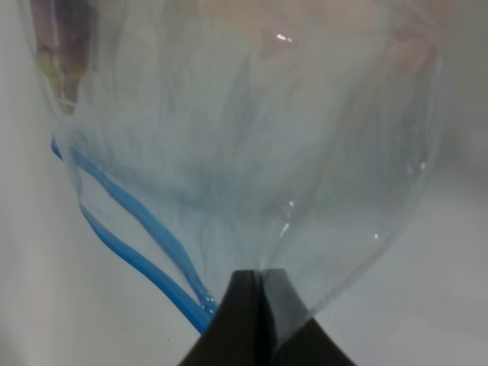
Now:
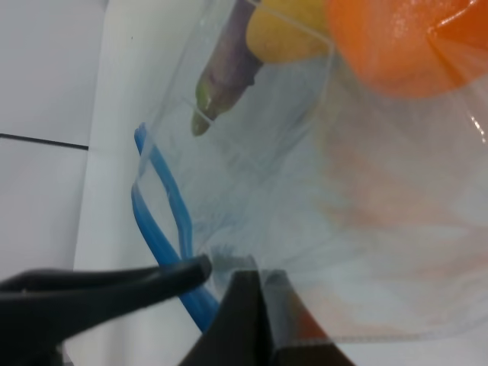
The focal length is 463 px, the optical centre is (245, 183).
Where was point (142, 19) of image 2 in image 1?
out of view
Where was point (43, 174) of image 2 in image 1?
out of view
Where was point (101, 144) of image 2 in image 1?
out of view
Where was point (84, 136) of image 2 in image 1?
out of view
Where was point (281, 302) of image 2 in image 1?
on the gripper
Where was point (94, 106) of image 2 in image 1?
out of view
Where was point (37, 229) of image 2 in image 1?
out of view
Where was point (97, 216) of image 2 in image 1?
out of view
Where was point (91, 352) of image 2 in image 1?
out of view
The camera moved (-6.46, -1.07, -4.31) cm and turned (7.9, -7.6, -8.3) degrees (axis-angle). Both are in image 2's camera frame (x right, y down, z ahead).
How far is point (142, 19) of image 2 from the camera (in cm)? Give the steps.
Match in image 1: out of view, so can't triangulate
Estimated depth: about 60.9 cm
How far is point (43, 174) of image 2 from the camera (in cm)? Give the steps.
Match in image 1: out of view, so can't triangulate
Estimated depth: about 75.6 cm
